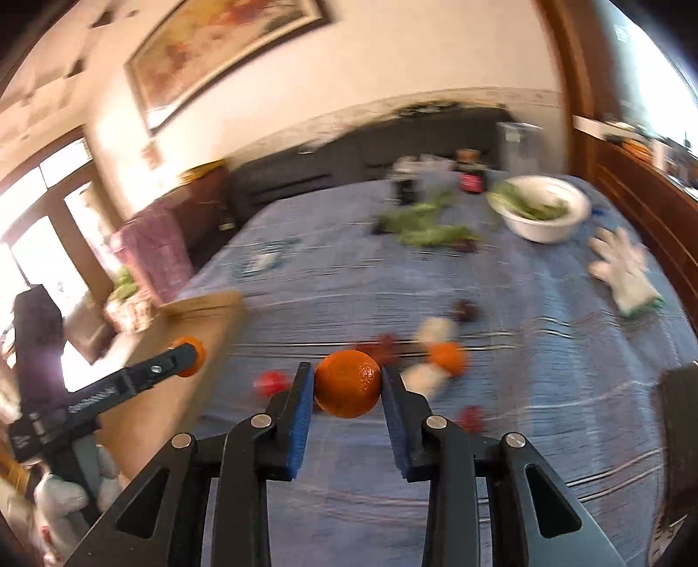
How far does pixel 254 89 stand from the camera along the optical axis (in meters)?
1.29

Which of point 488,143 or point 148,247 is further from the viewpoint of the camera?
point 148,247

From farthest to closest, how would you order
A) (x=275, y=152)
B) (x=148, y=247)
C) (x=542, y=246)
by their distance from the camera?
1. (x=275, y=152)
2. (x=148, y=247)
3. (x=542, y=246)

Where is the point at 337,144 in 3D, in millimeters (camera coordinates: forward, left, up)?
(1240, 37, 826)

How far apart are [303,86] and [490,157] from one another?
1.15 metres

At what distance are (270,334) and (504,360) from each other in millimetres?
274

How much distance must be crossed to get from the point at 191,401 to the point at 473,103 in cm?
162.2

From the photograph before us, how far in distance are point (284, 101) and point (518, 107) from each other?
4.556 ft

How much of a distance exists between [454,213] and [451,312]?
242 mm

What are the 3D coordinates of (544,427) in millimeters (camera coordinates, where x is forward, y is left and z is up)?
(150, -157, -99)

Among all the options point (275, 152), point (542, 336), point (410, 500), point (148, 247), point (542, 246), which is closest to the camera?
point (410, 500)

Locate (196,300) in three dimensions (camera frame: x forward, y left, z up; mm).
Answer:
(400, 247, 2)

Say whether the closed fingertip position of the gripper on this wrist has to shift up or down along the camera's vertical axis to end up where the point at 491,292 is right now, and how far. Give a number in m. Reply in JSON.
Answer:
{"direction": "up", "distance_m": 0.046}

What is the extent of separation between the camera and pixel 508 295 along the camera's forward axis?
10.28 inches

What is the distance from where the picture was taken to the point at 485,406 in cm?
18.6

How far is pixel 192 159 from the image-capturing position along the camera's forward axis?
1777 mm

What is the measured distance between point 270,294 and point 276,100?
5.255ft

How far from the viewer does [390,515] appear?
0.14m

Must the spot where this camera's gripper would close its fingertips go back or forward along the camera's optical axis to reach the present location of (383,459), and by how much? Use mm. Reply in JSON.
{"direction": "forward", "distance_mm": 54}

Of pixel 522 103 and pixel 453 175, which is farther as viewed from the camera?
pixel 522 103

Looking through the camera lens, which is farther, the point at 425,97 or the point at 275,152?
the point at 275,152

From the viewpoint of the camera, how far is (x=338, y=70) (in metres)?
1.11

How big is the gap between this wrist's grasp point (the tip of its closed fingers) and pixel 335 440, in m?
0.11

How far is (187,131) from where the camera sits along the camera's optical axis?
5.205 feet

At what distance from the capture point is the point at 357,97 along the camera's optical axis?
47.47 inches

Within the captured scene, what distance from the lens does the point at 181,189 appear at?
55.73 inches

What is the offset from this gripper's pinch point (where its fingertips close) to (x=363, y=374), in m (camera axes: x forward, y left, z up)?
(-0.018, -0.007, 0.005)
